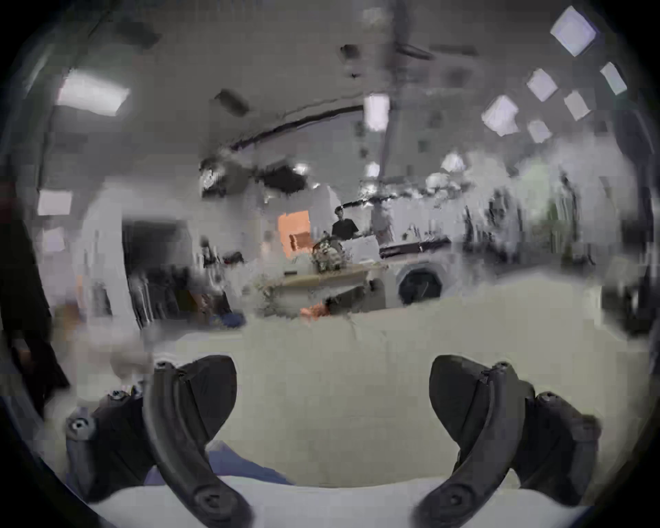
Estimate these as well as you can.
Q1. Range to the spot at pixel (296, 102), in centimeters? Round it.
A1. 349 cm

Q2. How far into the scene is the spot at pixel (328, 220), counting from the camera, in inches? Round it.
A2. 249 in

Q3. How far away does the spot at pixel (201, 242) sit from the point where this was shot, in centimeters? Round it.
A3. 329 cm

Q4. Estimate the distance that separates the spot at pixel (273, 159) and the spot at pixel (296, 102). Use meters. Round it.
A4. 3.30 m

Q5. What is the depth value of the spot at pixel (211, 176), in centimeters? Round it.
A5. 471 cm

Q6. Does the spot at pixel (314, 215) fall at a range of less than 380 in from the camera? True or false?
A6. True

